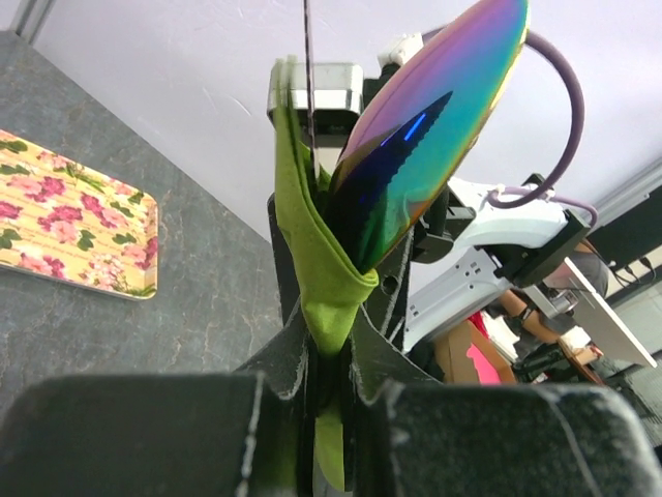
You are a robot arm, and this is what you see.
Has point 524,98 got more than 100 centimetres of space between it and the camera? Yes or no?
no
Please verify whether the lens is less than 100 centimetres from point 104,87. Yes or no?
yes
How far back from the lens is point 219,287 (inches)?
25.6 inches
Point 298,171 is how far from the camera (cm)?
10.2 centimetres
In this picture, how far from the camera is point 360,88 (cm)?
18.3 centimetres
